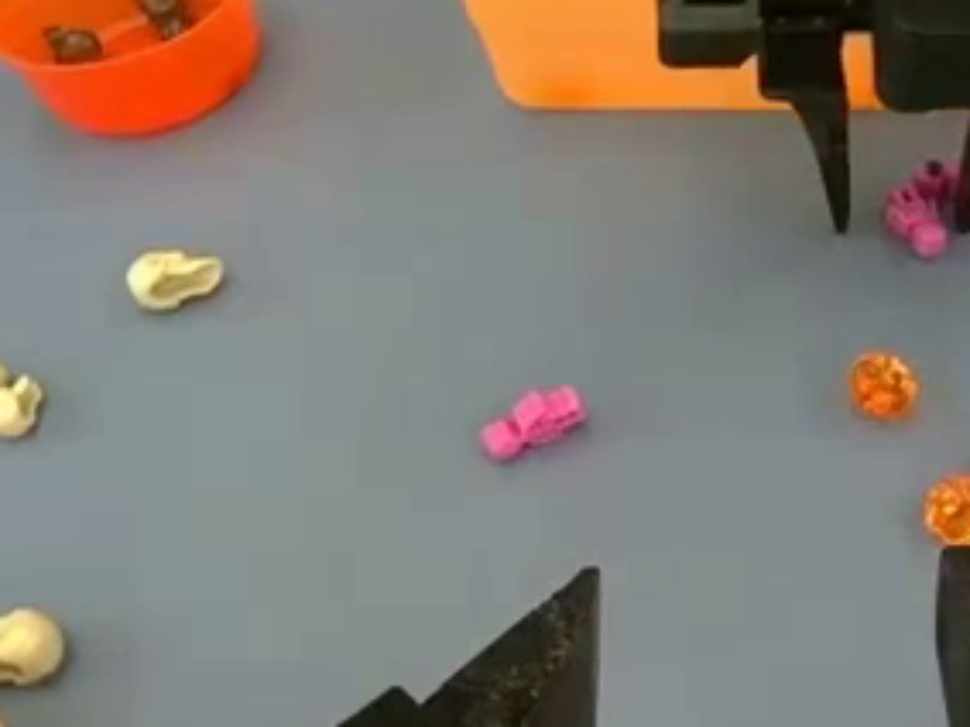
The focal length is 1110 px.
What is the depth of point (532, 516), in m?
0.361
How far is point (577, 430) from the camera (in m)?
0.380
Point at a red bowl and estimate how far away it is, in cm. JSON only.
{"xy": [125, 18], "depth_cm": 54.1}
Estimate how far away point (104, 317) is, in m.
0.430
